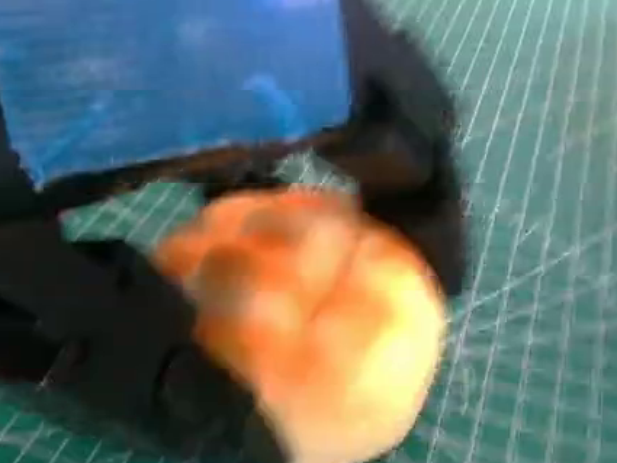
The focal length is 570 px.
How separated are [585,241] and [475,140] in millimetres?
65

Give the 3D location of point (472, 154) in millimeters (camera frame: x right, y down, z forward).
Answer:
(65, -31, 223)

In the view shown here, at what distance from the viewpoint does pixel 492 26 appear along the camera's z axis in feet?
0.96

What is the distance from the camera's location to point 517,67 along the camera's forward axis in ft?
0.86

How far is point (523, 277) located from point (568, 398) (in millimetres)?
42

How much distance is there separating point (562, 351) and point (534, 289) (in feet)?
0.08

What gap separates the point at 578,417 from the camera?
5.67 inches

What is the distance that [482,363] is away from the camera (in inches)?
6.27

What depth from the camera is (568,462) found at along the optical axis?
137 mm

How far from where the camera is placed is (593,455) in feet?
0.45

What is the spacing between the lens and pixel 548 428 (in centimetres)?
14.3

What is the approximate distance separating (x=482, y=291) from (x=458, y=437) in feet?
0.16

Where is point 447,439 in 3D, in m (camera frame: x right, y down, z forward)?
(0.036, 0.054, 0.146)

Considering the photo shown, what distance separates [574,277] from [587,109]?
96 mm

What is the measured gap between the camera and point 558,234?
189mm

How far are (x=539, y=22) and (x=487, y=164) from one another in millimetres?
123

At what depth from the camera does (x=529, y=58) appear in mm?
268

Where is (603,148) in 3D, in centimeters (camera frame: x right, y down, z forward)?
(11.6, -3.3, 21.7)
